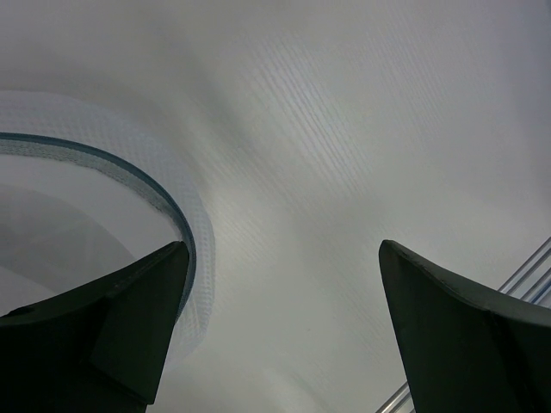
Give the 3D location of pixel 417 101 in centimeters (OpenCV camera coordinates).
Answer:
(12.8, -9.8, 31.1)

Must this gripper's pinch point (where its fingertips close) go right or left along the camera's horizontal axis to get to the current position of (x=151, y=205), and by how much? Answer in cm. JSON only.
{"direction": "left", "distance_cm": 7.1}

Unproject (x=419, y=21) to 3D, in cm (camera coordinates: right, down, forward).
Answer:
(12.2, -16.1, 29.0)

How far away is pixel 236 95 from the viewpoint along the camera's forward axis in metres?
0.250

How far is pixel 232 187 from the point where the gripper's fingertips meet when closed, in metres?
0.129

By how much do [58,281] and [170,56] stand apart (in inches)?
6.98

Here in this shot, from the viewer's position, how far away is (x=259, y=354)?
0.318 meters

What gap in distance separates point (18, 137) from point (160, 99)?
0.098 metres

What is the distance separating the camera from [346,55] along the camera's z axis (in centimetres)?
27.4

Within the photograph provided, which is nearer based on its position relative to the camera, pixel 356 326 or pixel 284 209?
pixel 284 209

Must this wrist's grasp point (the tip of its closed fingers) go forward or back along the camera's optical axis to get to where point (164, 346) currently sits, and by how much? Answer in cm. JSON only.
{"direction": "back", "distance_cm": 2.7}

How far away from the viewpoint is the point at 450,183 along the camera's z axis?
0.352 meters

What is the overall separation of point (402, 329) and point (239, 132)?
187mm

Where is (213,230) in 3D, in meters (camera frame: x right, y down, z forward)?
(-0.053, 0.019, 0.270)

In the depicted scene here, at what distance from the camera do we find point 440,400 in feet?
0.303

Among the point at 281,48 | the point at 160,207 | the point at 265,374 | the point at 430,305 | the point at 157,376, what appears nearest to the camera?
the point at 430,305

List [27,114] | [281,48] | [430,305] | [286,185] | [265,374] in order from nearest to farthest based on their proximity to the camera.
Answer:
[430,305] → [27,114] → [281,48] → [286,185] → [265,374]

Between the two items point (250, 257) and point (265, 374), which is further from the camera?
point (265, 374)

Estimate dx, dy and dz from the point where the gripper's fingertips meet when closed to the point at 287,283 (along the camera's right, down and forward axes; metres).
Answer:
(0.006, 0.051, 0.160)

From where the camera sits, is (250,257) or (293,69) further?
(250,257)

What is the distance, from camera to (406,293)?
4.57 inches

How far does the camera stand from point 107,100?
221 mm

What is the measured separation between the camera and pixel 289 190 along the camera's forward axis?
28.6cm

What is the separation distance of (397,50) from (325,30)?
2.81 inches

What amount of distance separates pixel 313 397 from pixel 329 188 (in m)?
0.230

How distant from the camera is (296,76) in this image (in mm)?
263

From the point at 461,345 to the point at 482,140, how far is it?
0.338m
